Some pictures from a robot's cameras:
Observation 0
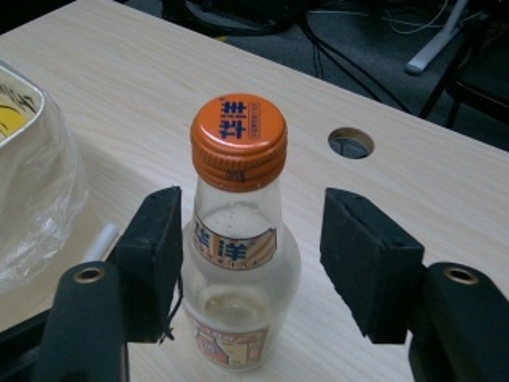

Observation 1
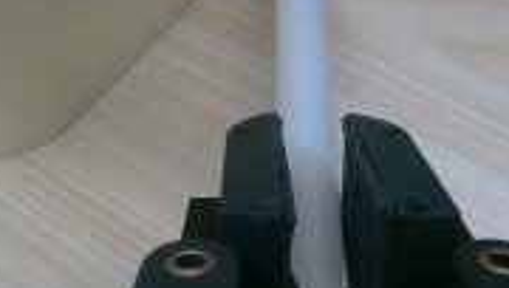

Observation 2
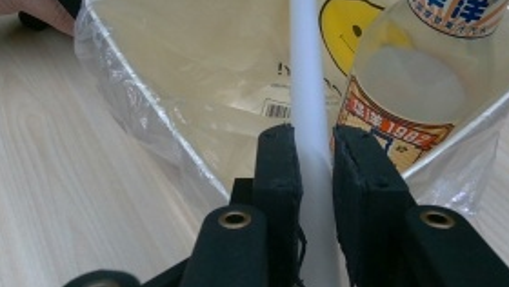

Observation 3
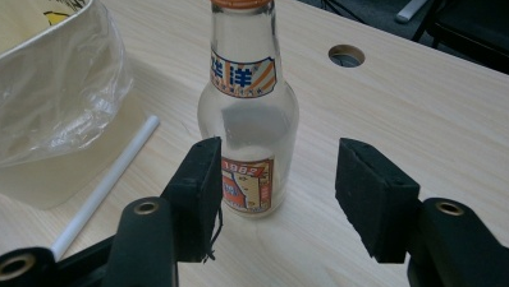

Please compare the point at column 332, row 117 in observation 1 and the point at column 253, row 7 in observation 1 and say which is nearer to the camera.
The point at column 332, row 117 in observation 1

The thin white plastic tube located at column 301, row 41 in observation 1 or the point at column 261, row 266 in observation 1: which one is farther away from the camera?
The thin white plastic tube located at column 301, row 41 in observation 1

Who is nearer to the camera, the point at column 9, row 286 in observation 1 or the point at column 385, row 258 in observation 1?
The point at column 385, row 258 in observation 1

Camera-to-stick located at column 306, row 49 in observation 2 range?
0.160 meters

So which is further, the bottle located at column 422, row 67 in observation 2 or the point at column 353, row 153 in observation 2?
The bottle located at column 422, row 67 in observation 2

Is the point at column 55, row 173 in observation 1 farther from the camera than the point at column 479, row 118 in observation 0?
Nope

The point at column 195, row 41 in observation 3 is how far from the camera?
0.404 meters

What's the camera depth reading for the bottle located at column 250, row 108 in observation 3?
0.139 meters

